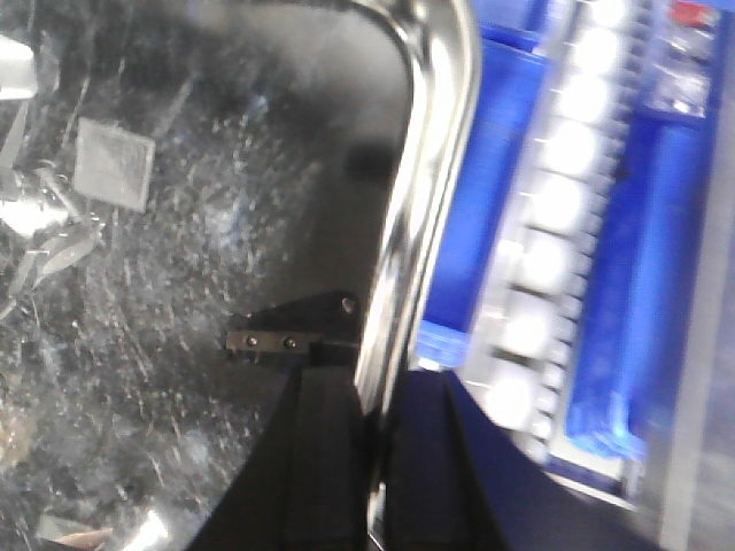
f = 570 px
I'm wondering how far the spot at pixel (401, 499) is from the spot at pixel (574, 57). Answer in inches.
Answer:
Approximately 12.5 inches.
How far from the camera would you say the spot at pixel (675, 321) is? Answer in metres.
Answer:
Approximately 0.279 metres.
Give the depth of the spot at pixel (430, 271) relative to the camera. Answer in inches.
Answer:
Approximately 5.1 inches.
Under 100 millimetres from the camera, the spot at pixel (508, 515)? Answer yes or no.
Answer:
Yes.
